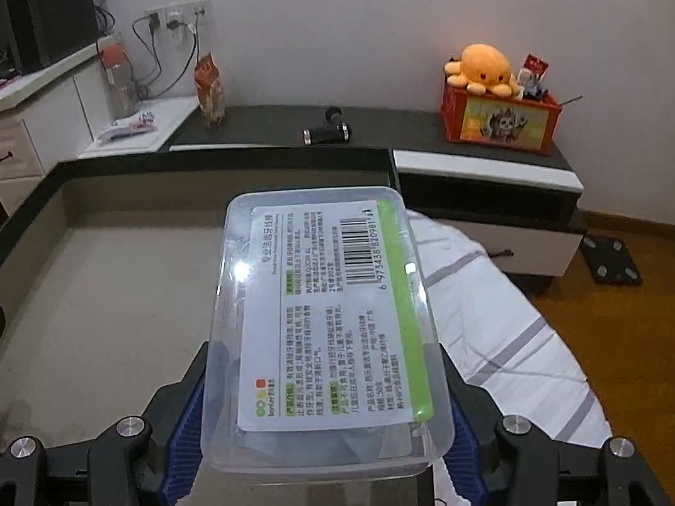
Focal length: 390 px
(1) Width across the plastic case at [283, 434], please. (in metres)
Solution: 0.054 m.
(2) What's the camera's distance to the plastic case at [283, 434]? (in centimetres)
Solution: 7.5 cm.
